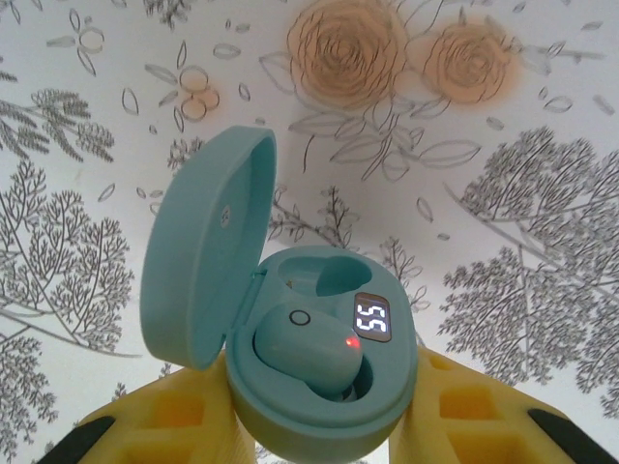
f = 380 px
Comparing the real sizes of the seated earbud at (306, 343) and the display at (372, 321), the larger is the seated earbud.
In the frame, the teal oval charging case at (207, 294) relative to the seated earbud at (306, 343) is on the left.
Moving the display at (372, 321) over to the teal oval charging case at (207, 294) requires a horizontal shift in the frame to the left.
